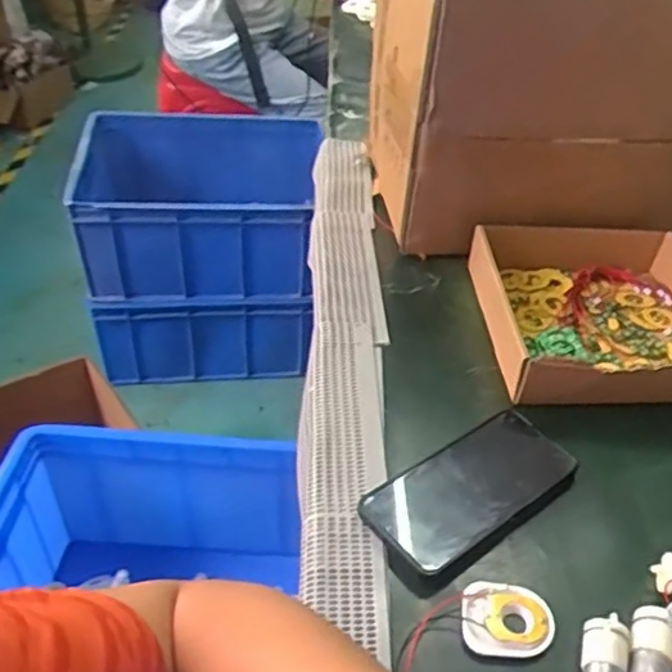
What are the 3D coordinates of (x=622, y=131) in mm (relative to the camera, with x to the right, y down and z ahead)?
(276, -196, 689)

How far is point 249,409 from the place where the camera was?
159.4 centimetres

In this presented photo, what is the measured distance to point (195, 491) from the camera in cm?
94.7

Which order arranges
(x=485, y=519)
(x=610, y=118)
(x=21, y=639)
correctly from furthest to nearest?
(x=610, y=118) → (x=485, y=519) → (x=21, y=639)

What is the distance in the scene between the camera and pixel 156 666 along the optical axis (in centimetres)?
29.8

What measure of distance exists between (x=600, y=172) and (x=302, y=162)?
100.8 cm

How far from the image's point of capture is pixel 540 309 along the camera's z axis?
685 mm

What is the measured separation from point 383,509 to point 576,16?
1.454 ft

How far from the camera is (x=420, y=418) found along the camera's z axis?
1.893 feet

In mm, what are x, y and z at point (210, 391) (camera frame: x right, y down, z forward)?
(-279, 124, 1618)

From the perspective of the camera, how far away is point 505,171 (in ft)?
2.293

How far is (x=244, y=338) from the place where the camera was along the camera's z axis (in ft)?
5.166

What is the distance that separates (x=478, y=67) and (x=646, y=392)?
1.034ft

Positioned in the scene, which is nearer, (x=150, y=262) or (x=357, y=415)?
(x=357, y=415)

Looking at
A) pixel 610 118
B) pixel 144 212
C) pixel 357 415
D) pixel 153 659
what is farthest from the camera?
pixel 144 212

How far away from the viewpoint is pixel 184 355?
1.581m

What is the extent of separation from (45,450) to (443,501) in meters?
0.621

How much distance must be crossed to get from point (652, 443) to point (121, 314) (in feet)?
3.778

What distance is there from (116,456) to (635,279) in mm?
664

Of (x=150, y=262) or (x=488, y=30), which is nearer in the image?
(x=488, y=30)

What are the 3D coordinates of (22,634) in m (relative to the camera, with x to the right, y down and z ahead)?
(-0.116, 0.110, 0.268)

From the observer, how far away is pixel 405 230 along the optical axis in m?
0.730

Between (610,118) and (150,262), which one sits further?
(150,262)
